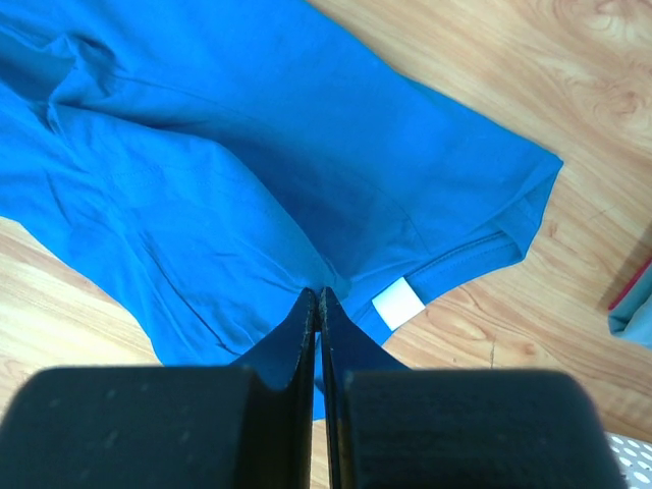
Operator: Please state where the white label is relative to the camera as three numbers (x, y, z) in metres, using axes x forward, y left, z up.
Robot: (0.244, -0.048, -0.038)
